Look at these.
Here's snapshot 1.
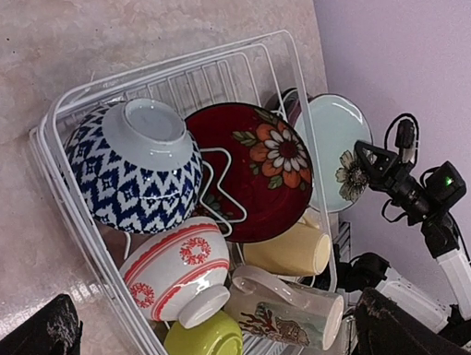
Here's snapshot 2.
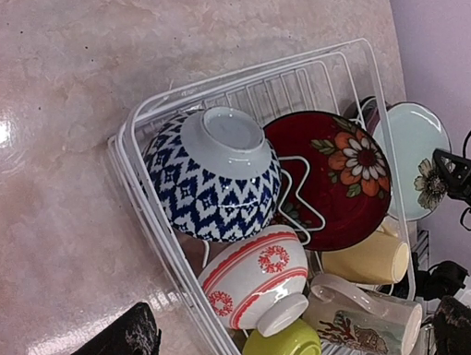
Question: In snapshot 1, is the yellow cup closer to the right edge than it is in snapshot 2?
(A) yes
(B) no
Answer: B

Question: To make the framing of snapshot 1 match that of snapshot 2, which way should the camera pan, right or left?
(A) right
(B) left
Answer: B

